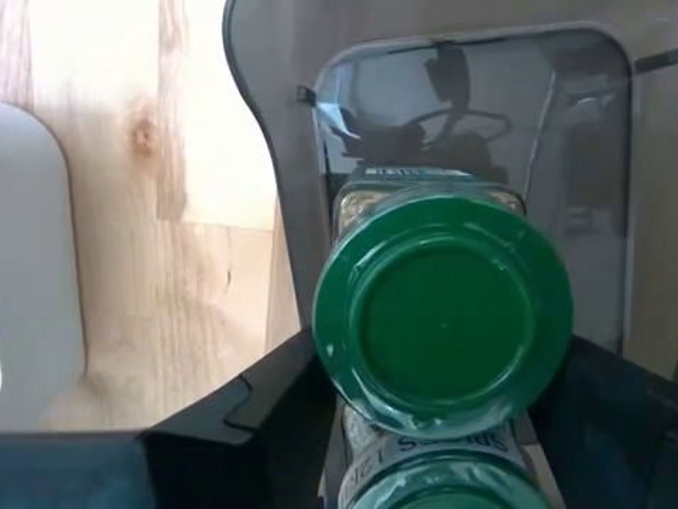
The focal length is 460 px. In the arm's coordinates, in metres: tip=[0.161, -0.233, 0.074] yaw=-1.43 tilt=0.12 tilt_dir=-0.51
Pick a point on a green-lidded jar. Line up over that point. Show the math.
Green-lidded jar: pixel (441, 318)
Where the gripper would land: (420, 339)
Error right in the image: about -0.002 m
Error up in the image: about 0.019 m
Image right, in the arm's axes = (cos(yaw), sin(yaw)) = (cos(-1.43), sin(-1.43)) = (0.140, -0.990)
Image up, in the arm's axes = (-sin(yaw), cos(yaw)) = (0.990, 0.140)
Move = error right * image right + error up * image up = -0.002 * (0.140, -0.990) + 0.019 * (0.990, 0.140) = (0.019, 0.005) m
Target = tip + move = (0.161, -0.233) + (0.019, 0.005) = (0.180, -0.228) m
Distance to move = sqrt(0.019^2 + 0.005^2) = 0.01965 m
Lined up already (within 0.02 m)? 0.01965 < 0.02, so yes
